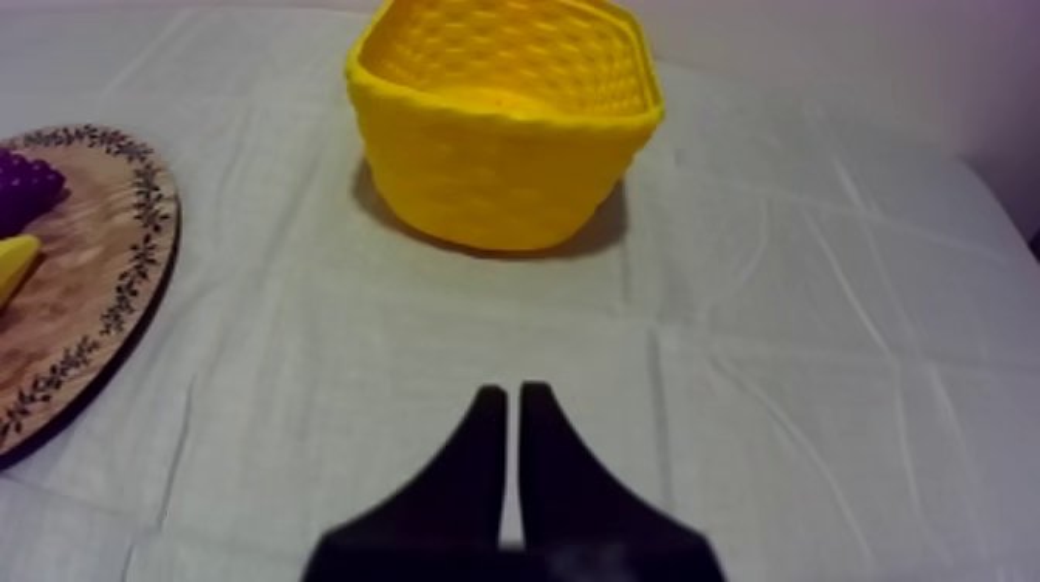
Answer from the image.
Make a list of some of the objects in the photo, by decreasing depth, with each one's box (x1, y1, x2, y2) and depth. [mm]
1. round wooden plate: [0, 125, 180, 469], 302 mm
2. yellow basket: [345, 0, 664, 251], 281 mm

